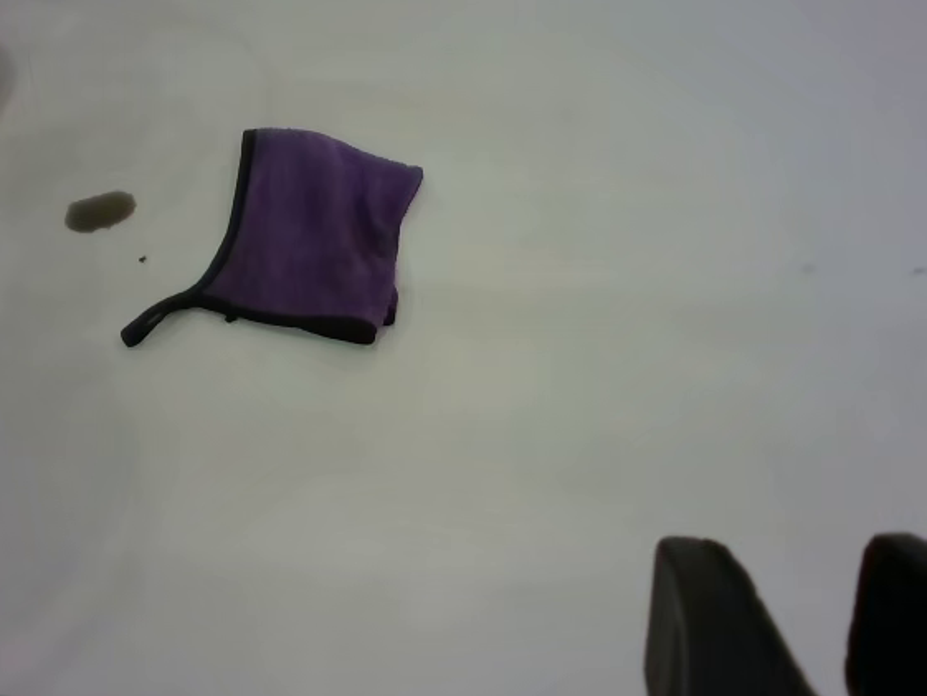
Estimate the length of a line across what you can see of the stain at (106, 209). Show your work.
Actual span ≈ 4.3 cm
Endpoints: (64, 221), (136, 202)
Apparent span = √((136 − 64)² + (221 − 202)²) = 74 px
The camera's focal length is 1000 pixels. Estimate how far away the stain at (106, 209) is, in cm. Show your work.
Distance = focal length × actual span ÷ apparent span = 1000 × 4.3 ÷ 74 = 58.1 cm
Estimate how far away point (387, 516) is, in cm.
49.0
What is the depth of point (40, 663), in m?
0.463
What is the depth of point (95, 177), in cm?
60.8
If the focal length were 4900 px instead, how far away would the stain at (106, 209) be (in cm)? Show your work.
Distance = focal length × actual span ÷ apparent span = 4900 × 4.3 ÷ 74 = 284.7 cm
